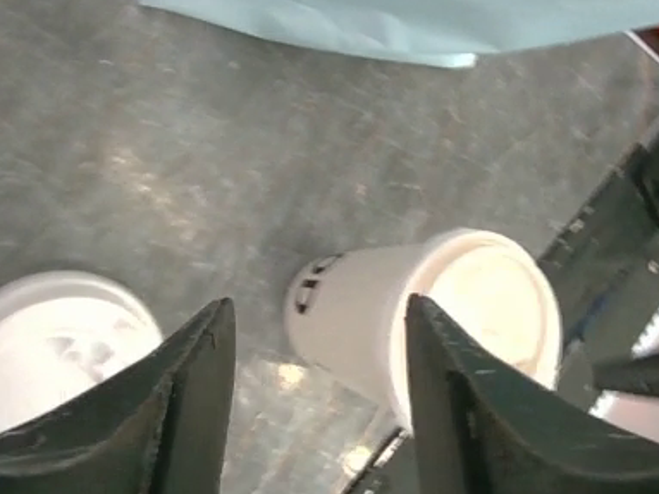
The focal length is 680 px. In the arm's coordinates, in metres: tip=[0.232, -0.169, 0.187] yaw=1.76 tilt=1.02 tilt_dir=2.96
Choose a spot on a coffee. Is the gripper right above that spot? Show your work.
Coffee: at (360, 315)
Where the gripper would land: (124, 282)
Error right in the picture ≈ 0.074 m
Error up in the picture ≈ -0.012 m
Picture right, in the arm's axes = (cos(yaw), sin(yaw)) = (cos(1.76), sin(1.76)) = (-0.188, 0.982)
Picture up, in the arm's axes = (-sin(yaw), cos(yaw)) = (-0.982, -0.188)
Move = error right * picture right + error up * picture up = 0.074 * (-0.188, 0.982) + (-0.012) * (-0.982, -0.188) = (-0.002, 0.075) m
New position = tip + move = (0.232, -0.169) + (-0.002, 0.075) = (0.230, -0.094) m
Length of the move = sqrt((-0.002)^2 + 0.075^2) = 0.075 m
Lined up (within 0.02 m)? 0.075 >= 0.02, so no
